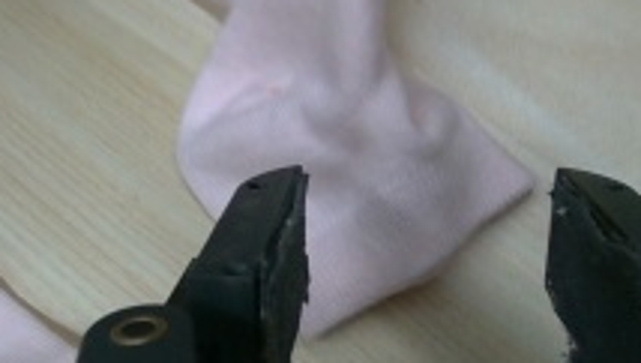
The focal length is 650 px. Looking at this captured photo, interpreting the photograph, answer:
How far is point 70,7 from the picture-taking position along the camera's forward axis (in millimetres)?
175

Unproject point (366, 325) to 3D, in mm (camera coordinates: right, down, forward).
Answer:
(10, 31, 140)

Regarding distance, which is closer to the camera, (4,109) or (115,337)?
(115,337)

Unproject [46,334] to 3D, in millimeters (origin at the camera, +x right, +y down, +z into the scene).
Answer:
(-61, 34, 150)

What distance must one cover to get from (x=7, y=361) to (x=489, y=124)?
0.397 feet

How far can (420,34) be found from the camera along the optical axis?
0.514 ft

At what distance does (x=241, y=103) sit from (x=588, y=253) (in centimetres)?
9.5

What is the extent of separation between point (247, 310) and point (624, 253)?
0.04m

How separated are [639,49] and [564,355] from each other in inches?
2.87

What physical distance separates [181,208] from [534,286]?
8.2cm

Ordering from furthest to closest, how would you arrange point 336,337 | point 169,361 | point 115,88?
1. point 115,88
2. point 336,337
3. point 169,361

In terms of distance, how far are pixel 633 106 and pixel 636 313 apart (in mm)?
86

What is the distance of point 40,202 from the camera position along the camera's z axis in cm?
16.0

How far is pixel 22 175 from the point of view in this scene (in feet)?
0.54

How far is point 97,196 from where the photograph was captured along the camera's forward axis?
158mm

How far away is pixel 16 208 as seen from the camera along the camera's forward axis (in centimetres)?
16.1

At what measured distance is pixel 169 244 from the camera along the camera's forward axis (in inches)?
5.98

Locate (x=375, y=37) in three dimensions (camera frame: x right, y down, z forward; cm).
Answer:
(1.3, -3.3, 15.0)

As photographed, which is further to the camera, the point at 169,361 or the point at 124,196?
the point at 124,196

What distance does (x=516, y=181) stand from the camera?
143 millimetres

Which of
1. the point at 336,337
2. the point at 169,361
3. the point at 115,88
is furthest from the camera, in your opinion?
the point at 115,88

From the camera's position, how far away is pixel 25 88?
0.17 meters

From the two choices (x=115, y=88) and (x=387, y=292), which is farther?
(x=115, y=88)
